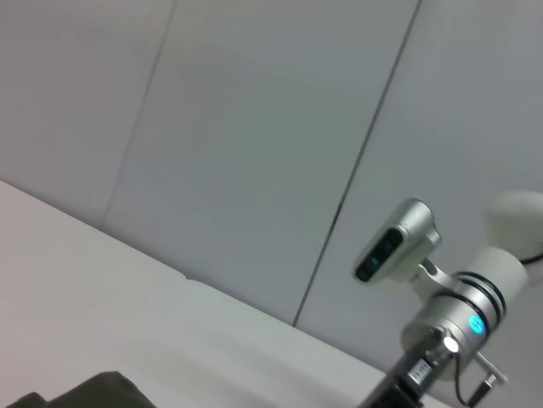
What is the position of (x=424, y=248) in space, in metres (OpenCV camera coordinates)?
(0.139, 0.040, 0.529)

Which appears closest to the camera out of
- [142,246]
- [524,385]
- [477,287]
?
[477,287]

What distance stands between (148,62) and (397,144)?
16.50 inches

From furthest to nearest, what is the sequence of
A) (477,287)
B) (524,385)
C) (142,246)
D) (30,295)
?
(142,246)
(524,385)
(30,295)
(477,287)

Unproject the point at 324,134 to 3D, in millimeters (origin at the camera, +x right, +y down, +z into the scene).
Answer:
(78, -102, 856)

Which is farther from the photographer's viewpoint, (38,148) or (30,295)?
(38,148)

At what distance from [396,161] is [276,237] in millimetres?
209

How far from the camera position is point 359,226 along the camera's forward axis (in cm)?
84.2

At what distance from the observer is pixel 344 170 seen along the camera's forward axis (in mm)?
847

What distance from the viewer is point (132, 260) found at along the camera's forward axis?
897 mm

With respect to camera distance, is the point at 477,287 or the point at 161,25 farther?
the point at 161,25

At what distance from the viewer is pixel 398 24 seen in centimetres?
82.0

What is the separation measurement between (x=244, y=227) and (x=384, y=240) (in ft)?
1.345

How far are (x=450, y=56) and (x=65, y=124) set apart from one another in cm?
63.1

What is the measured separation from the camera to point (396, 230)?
0.511m

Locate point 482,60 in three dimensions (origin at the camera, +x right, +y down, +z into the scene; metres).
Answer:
(0.280, -0.190, 0.789)

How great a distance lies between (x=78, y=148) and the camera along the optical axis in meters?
0.995

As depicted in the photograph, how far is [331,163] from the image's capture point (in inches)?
33.59

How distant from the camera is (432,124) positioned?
0.808 metres

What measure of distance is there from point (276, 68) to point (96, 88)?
12.50 inches

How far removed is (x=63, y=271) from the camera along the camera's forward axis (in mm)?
739

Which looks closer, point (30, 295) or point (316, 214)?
point (30, 295)

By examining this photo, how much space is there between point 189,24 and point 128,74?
0.431 feet
